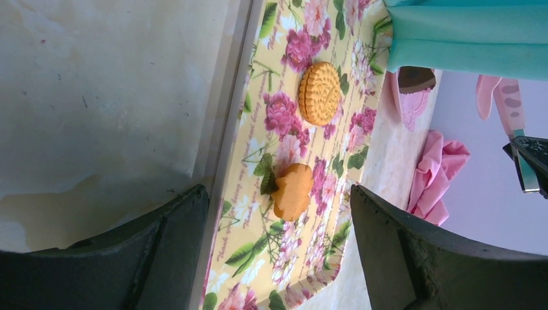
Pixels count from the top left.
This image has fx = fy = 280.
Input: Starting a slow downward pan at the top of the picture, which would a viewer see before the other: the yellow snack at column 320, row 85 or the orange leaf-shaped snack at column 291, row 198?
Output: the yellow snack
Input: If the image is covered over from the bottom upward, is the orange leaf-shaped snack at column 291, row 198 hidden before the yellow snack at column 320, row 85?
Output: yes
